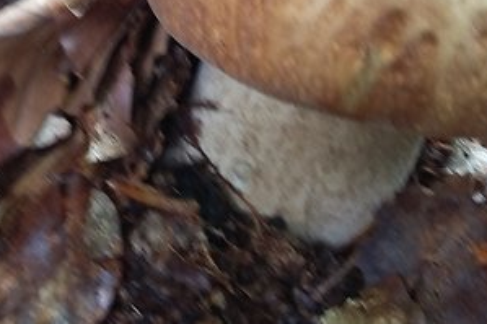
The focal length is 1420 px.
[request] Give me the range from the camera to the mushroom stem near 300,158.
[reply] 321 mm
